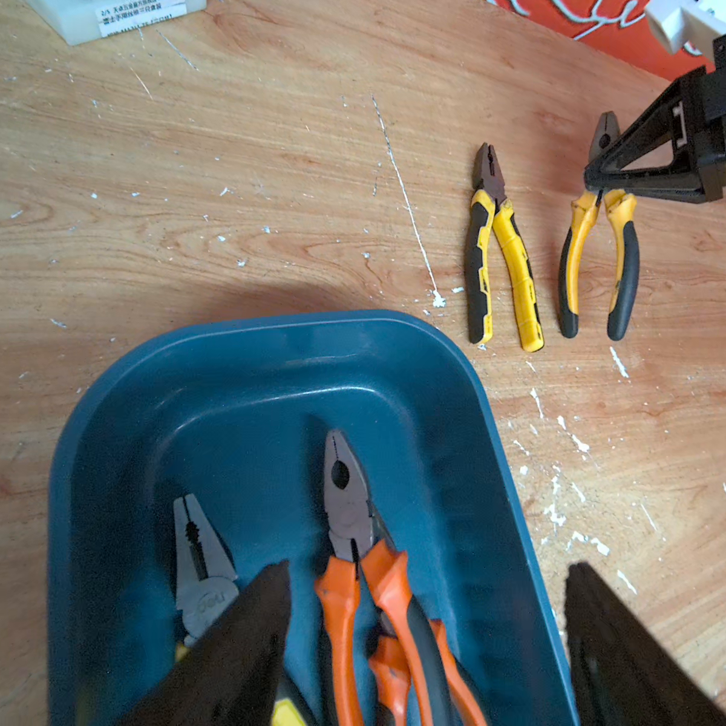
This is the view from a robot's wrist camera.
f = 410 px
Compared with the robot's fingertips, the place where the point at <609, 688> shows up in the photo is lower.
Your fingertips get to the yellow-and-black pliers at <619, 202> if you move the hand 15.1 centimeters right, 4.3 centimeters up and 26.2 centimeters forward.
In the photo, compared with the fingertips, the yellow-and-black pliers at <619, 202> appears higher.
